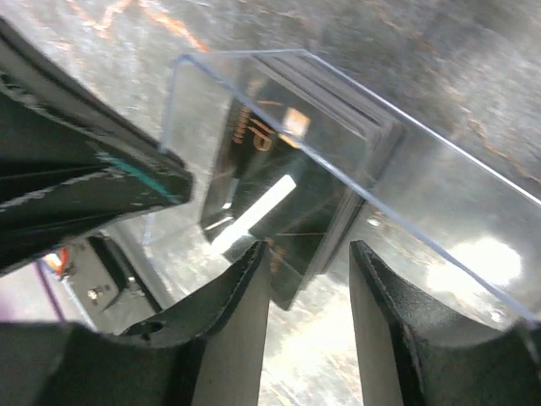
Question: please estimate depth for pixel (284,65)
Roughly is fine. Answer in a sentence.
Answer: From the lens, pixel (284,65) is about 16 centimeters away.

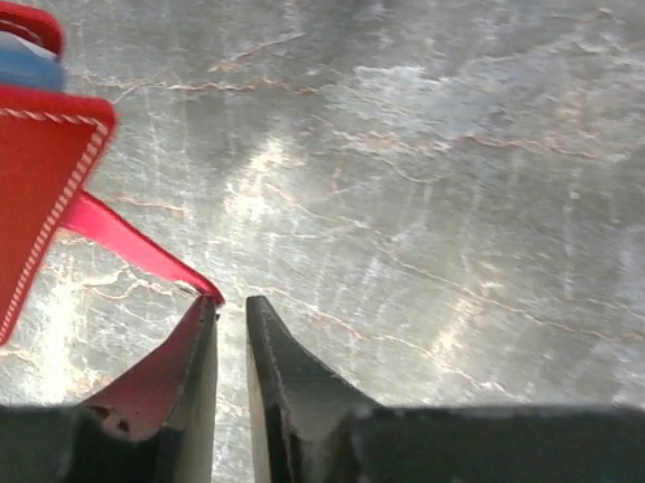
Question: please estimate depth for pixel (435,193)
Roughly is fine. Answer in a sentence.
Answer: From the lens, pixel (435,193) is about 19 centimeters away.

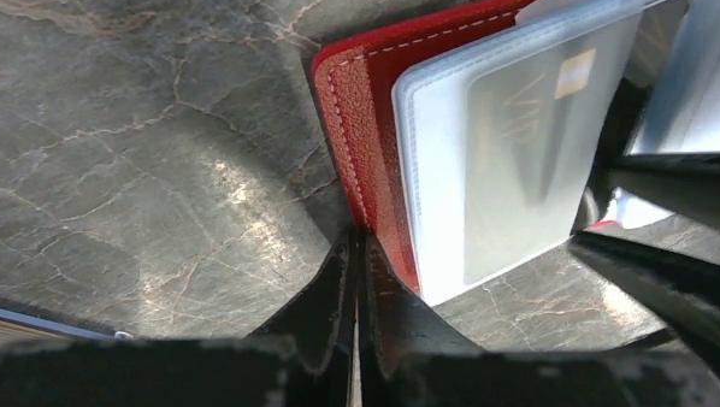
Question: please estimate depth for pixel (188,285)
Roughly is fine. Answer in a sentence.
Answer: From the lens, pixel (188,285) is about 15 centimeters away.

